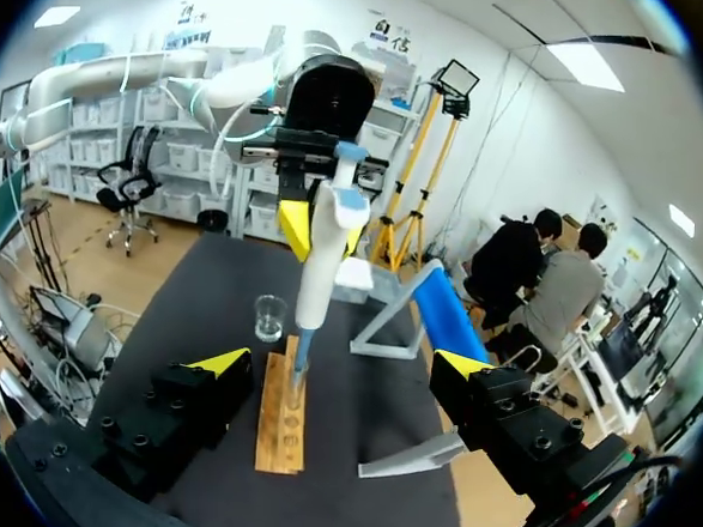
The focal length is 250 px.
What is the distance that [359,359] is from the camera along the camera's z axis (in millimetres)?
536

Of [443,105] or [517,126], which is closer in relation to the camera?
[443,105]

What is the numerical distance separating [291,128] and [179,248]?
2018 mm

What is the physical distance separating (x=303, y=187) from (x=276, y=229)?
1.914 meters

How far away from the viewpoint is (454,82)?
48.69 inches

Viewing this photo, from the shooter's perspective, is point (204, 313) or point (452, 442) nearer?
point (452, 442)

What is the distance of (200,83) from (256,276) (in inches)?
20.96

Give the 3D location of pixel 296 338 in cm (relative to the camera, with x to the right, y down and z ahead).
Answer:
(-9.8, 13.4, 43.3)

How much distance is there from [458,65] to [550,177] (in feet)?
7.092

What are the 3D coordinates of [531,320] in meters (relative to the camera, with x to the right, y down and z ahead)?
(0.924, 0.289, 1.036)

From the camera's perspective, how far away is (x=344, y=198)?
0.430 feet

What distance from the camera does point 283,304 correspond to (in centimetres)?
49.9

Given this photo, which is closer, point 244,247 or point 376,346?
point 376,346

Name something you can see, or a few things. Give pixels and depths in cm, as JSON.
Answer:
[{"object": "rack", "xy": [282, 417], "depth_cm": 30.5}, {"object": "pipette", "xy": [319, 254], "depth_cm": 16.4}]

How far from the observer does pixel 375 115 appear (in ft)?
6.266

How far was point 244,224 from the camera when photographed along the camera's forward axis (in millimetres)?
1992

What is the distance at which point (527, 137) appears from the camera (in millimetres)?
2045

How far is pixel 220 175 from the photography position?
5.483ft
